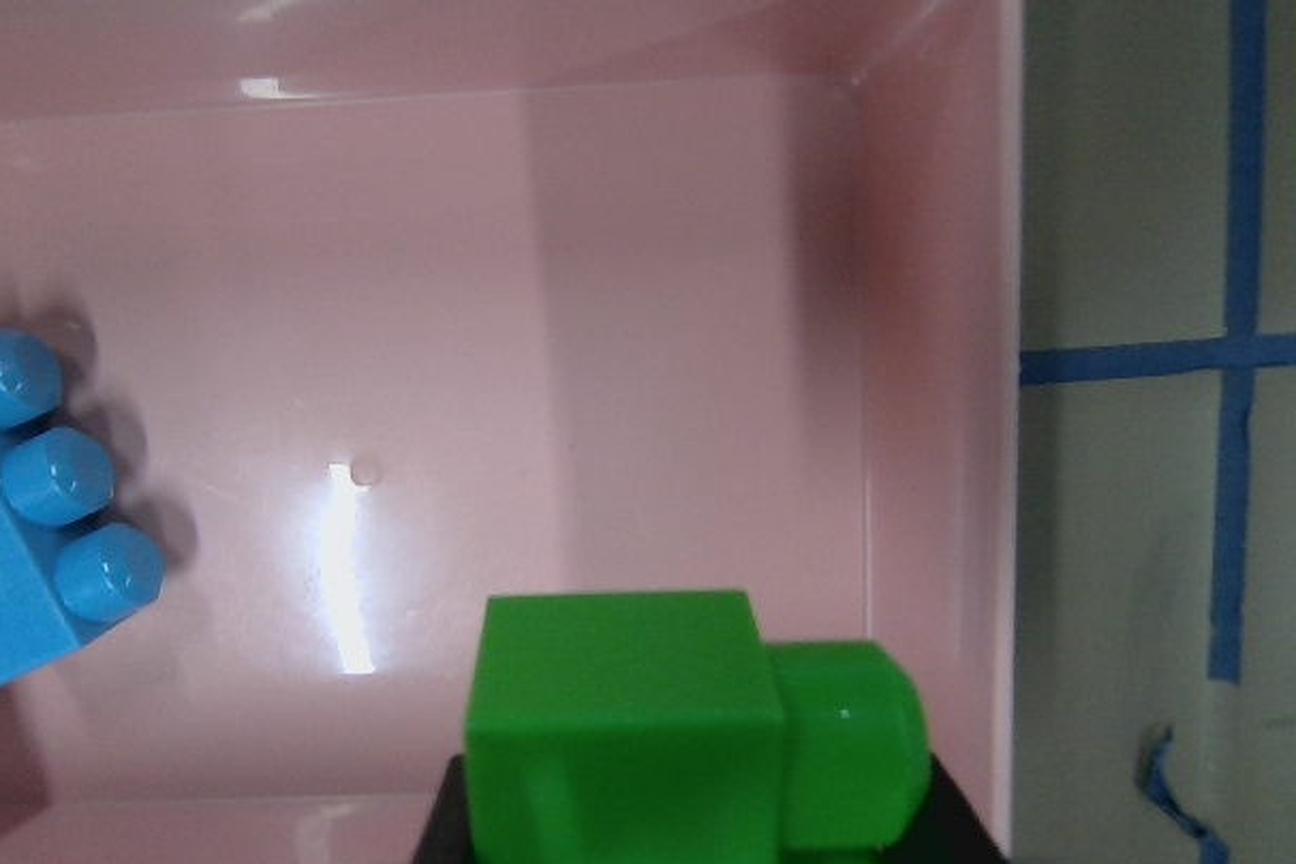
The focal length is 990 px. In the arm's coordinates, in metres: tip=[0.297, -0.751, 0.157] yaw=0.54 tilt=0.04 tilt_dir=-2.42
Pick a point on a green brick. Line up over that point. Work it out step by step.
Green brick: at (636, 753)
Spot straight below the gripper: (689, 802)
Error right in the image ≈ -0.007 m
Error up in the image ≈ 0.027 m
Image right, in the arm's axes = (cos(yaw), sin(yaw)) = (cos(0.54), sin(0.54)) = (0.858, 0.514)
Image up, in the arm's axes = (-sin(yaw), cos(yaw)) = (-0.514, 0.858)
Move = error right × image right + error up × image up = -0.007 × (0.858, 0.514) + 0.027 × (-0.514, 0.858) = (-0.020, 0.020) m
New position = tip + move = (0.297, -0.751) + (-0.020, 0.020) = (0.277, -0.731) m
Length of the move = √((-0.020)² + 0.020²) = 0.028 m
Lined up to begin with (within 0.02 m)? 0.028 ≥ 0.02, so no
